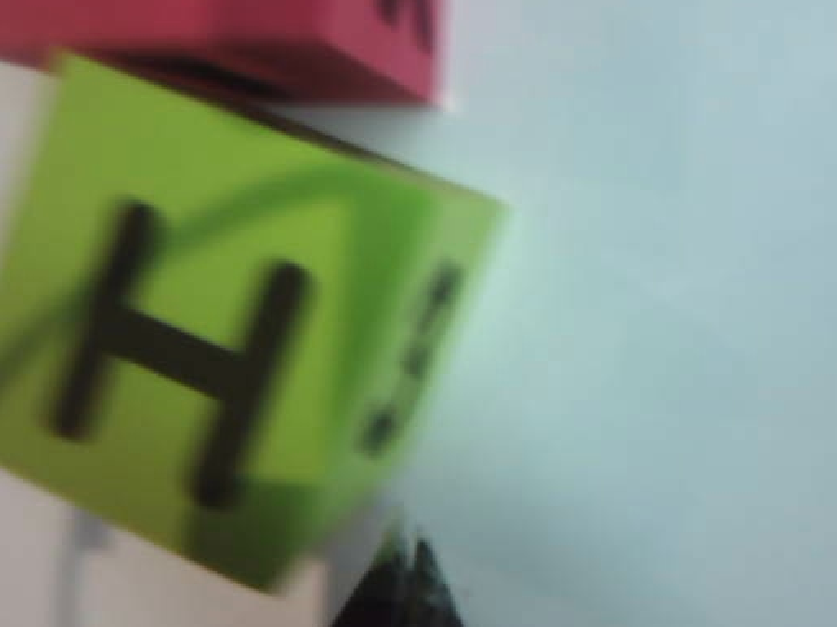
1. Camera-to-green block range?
Around 0.090 m.
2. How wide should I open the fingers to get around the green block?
Around 0.063 m.
